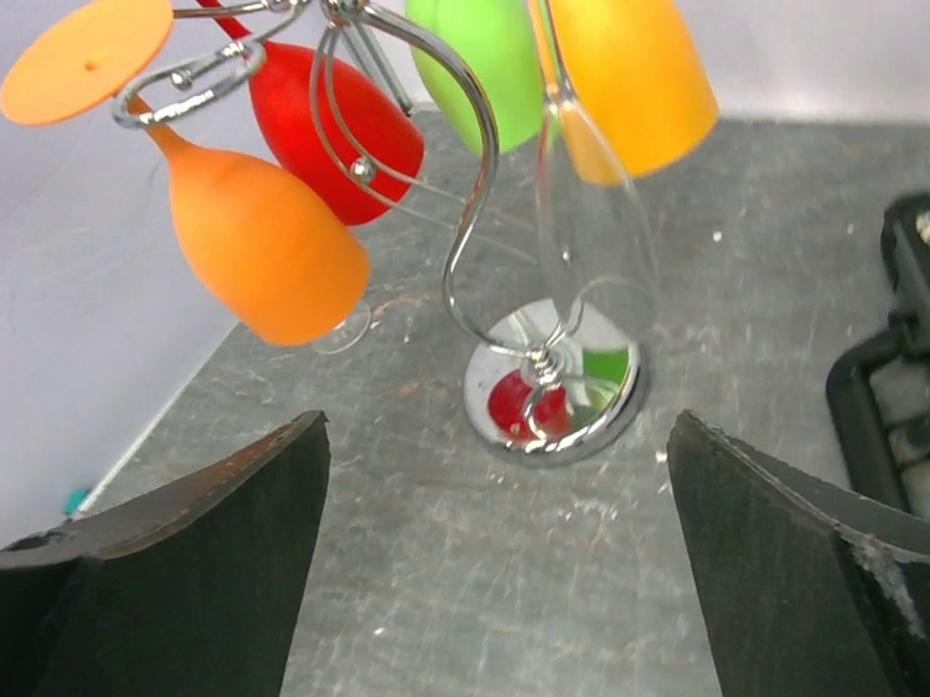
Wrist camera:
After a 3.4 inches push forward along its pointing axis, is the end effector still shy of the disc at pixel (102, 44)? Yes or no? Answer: yes
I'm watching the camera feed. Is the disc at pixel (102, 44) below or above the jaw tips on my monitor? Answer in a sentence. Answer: The disc at pixel (102, 44) appears above the jaw tips in the image.
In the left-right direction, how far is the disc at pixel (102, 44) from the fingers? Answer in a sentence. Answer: The lateral shift required before the jaws line up with the disc at pixel (102, 44) is 15.9 centimeters to the left.
